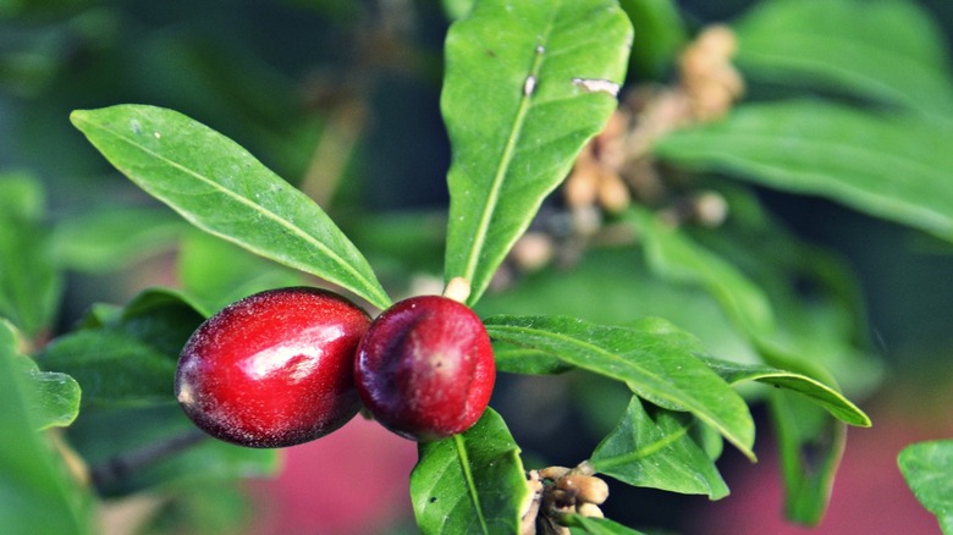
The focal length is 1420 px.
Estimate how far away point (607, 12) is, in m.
0.201
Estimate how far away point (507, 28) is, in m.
0.201
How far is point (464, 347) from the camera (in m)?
0.164
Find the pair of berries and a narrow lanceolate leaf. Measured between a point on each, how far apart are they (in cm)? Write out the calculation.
Pair of berries: pixel (334, 368), depth ≈ 17.1 cm
Narrow lanceolate leaf: pixel (227, 193), depth ≈ 17.4 cm
Gap across the image ≈ 2.5 cm
Depth gap = 17.4 - 17.1 = 0.3 cm
Distance = √(gap across the image² + depth gap²) = √(2.5² + 0.3²) = 2.5 cm
